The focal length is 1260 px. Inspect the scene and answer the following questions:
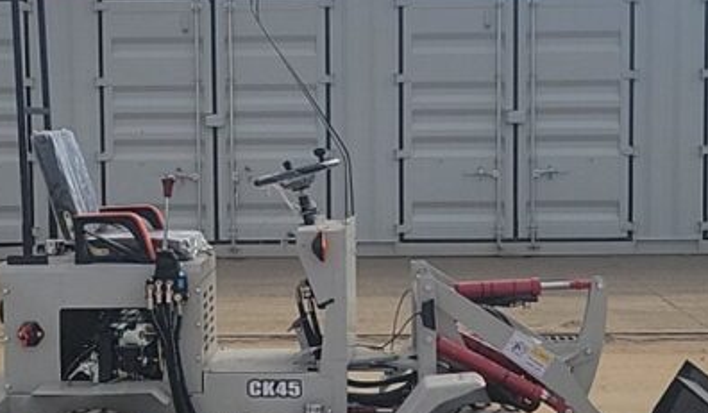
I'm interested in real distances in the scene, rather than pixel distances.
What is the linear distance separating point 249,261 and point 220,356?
277 inches

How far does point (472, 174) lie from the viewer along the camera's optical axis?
1162 cm

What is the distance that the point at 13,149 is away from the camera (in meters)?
11.9

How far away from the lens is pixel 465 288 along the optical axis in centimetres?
471

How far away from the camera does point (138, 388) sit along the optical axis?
4.41 m

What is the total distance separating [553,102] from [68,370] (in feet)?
25.6

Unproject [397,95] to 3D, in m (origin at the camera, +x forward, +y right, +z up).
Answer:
(11.61, 0.40, 1.02)

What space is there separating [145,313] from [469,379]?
1167 millimetres

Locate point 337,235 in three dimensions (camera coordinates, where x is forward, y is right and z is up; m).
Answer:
(4.36, -0.06, -0.10)

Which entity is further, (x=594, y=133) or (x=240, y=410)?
(x=594, y=133)

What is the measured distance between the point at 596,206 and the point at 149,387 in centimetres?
785

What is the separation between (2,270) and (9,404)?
476 millimetres

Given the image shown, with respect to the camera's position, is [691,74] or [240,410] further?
[691,74]

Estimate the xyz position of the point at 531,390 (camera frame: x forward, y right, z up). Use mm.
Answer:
(4479, 631, -653)

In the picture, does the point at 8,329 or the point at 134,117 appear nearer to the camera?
the point at 8,329

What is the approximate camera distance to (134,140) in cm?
1170

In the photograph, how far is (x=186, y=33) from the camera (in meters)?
11.5

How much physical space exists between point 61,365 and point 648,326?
5.16 meters

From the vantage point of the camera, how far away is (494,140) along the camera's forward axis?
1159cm

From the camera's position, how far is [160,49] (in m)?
11.6

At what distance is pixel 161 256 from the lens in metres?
4.32
